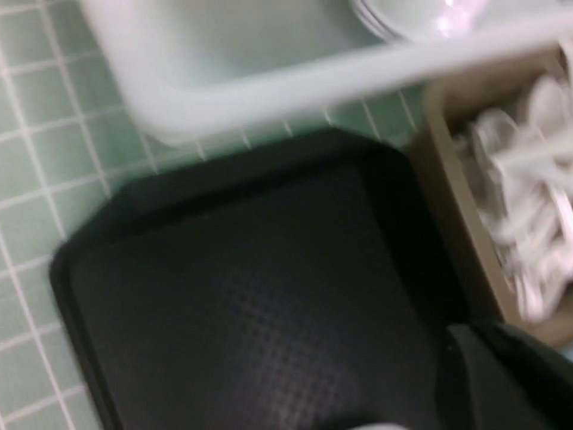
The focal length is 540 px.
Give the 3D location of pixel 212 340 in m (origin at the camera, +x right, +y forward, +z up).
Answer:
(-0.056, 0.409, -0.095)

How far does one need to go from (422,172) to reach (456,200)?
3.32 inches

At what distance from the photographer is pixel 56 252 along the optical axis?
0.383 metres

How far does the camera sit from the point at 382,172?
47.4 centimetres

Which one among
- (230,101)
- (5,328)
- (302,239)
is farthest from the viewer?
(302,239)

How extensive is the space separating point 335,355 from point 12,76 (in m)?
0.326

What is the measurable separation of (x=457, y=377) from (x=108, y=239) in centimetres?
34.2

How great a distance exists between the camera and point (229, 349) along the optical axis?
1.352 feet

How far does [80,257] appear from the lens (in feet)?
1.285

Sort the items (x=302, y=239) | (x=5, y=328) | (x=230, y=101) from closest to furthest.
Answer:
1. (x=230, y=101)
2. (x=5, y=328)
3. (x=302, y=239)

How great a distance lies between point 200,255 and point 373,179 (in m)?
0.165

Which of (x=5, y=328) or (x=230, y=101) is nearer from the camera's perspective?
(x=230, y=101)

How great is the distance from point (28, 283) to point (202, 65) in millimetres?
217

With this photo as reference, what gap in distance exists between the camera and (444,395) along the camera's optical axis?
0.345 ft

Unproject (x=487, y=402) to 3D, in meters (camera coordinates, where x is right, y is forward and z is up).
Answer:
(0.032, 0.086, -0.030)

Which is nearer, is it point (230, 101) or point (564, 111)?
point (230, 101)

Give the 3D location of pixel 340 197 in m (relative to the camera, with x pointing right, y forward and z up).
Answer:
(0.046, 0.462, 0.015)

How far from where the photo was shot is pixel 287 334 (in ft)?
1.402

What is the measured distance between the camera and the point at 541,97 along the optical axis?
0.446 metres

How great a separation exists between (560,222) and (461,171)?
10.1cm

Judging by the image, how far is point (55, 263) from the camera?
38.2 centimetres

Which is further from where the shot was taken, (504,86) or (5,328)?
(504,86)

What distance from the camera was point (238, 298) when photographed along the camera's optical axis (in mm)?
421
